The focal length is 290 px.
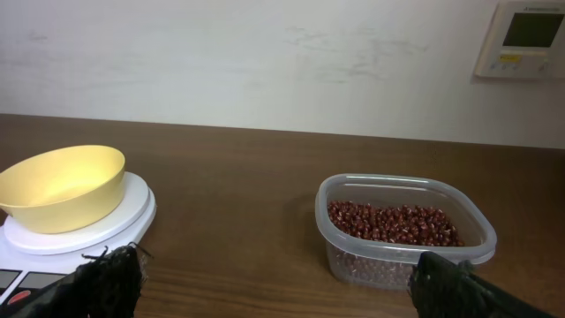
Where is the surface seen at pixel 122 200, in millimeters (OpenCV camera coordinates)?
(-184, 49, 333)

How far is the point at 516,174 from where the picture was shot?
0.500 meters

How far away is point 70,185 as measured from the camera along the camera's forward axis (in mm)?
346

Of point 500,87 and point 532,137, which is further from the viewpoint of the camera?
point 532,137

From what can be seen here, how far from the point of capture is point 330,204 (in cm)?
32.4

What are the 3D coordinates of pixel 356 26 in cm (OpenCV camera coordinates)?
(13.9, -24.2, 52.1)

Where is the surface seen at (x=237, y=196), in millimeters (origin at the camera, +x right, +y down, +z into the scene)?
(-61, 55, 415)

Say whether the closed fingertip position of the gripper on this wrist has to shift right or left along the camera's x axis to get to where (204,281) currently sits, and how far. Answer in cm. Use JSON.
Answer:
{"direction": "left", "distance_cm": 7.6}

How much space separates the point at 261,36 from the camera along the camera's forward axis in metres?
0.543

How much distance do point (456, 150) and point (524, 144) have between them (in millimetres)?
161

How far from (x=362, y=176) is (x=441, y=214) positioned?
9.6 cm

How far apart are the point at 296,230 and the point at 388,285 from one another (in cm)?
12.2

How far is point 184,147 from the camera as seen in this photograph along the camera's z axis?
0.546 m

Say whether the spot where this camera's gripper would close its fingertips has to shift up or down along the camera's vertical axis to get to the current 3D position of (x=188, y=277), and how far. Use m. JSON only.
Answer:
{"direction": "down", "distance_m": 0.086}

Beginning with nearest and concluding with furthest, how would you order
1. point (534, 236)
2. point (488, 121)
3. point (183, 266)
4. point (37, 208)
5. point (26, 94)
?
point (37, 208) < point (183, 266) < point (534, 236) < point (488, 121) < point (26, 94)

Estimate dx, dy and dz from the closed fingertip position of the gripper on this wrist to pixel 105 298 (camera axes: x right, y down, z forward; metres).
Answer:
(-0.047, 0.003, -0.017)

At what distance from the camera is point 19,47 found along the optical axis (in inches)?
23.28

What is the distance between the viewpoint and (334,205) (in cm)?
32.4

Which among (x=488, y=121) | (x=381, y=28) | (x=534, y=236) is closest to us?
(x=534, y=236)

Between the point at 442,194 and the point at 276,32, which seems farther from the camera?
the point at 276,32

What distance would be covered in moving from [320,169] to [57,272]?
1.203 feet

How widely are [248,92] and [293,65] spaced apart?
0.108 metres

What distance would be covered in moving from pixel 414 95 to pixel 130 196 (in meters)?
0.533

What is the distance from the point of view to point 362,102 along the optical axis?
1.928 ft

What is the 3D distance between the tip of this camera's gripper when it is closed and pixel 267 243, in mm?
250

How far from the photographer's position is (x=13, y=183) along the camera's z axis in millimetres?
299

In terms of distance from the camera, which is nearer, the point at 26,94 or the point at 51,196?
the point at 51,196
